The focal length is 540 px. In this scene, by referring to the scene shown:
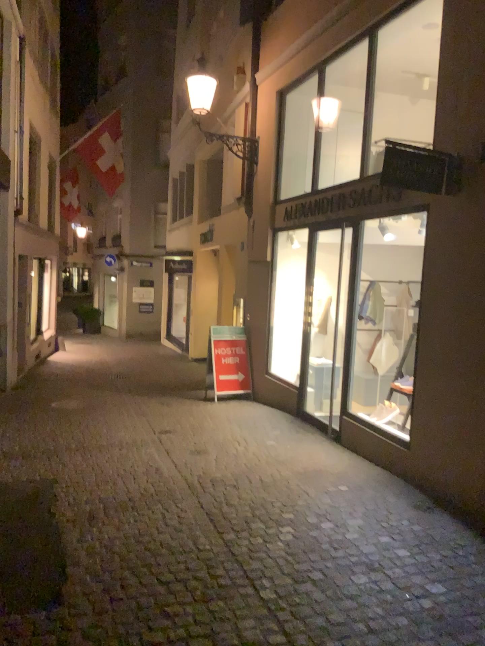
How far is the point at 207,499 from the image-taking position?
14.1 ft

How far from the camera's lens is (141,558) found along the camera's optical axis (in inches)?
129

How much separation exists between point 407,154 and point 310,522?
2.90 meters

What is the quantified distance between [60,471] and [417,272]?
3565 millimetres

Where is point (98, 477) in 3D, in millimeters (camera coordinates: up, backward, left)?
(-1389, -4664, 1233)

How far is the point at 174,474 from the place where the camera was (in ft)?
16.0

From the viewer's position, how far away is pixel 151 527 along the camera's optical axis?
3711 millimetres

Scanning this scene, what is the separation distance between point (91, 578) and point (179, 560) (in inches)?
20.6

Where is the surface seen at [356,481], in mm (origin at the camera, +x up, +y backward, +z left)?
(-1478, -4809, -1019)

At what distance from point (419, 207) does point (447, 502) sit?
2484mm

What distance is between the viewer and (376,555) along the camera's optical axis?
3393 mm

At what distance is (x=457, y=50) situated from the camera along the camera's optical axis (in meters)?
4.29

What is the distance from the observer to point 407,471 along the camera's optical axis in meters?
4.84

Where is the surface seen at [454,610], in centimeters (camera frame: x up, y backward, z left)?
(-153, -281, -111)

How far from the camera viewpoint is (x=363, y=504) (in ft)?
14.0

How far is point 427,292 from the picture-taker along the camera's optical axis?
4574 mm

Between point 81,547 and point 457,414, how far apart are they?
116 inches
